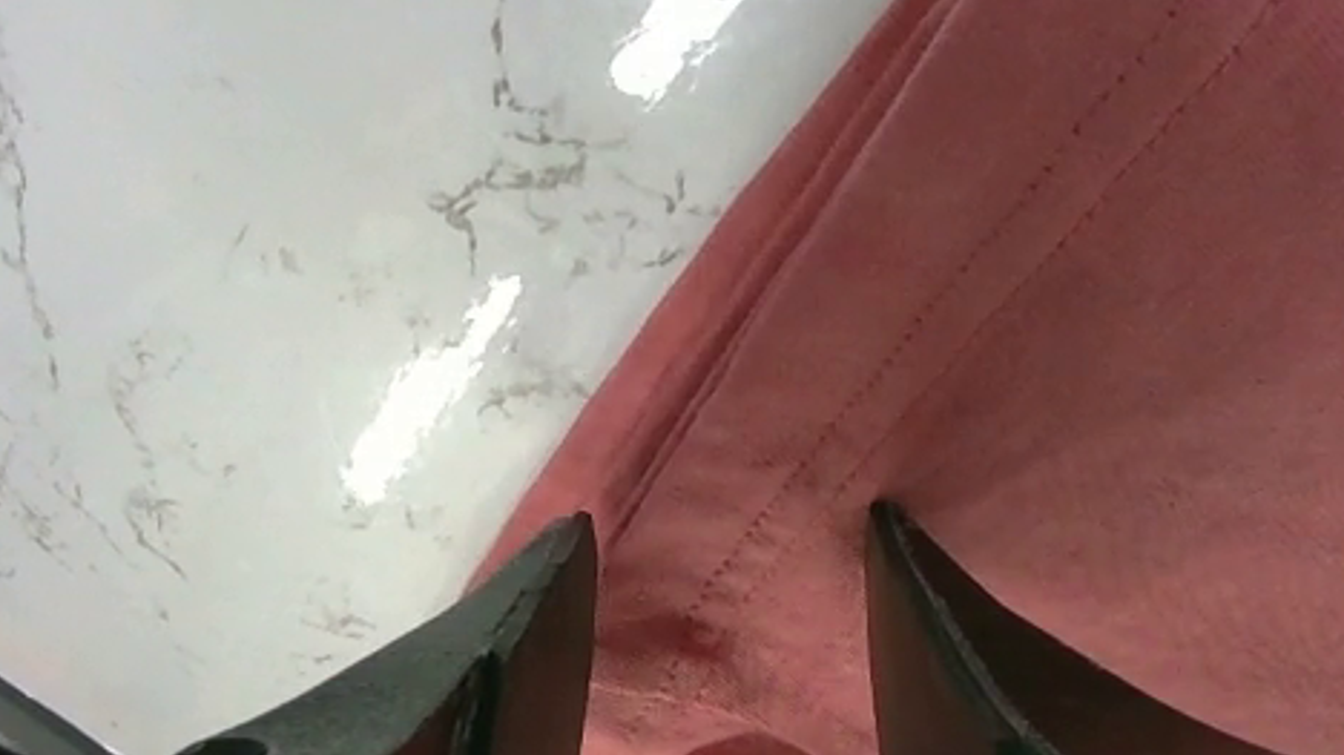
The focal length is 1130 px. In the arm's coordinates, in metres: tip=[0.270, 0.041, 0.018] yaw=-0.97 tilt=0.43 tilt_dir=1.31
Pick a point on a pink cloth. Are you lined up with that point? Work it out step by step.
Pink cloth: pixel (1170, 262)
Spot straight below the gripper: (736, 518)
Error right in the picture ≈ 0.048 m
Error up in the picture ≈ 0.045 m
Picture right, in the arm's axes = (cos(yaw), sin(yaw)) = (cos(-0.97), sin(-0.97)) = (0.565, -0.825)
Picture up, in the arm's axes = (-sin(yaw), cos(yaw)) = (0.825, 0.565)
Move = error right × picture right + error up × picture up = 0.048 × (0.565, -0.825) + 0.045 × (0.825, 0.565) = (0.064, -0.014) m
Target = tip + move = (0.270, 0.041) + (0.064, -0.014) = (0.334, 0.027) m
Length of the move = √(0.064² + (-0.014)²) = 0.066 m
Lined up (within 0.02 m)? 0.066 ≥ 0.02, so no
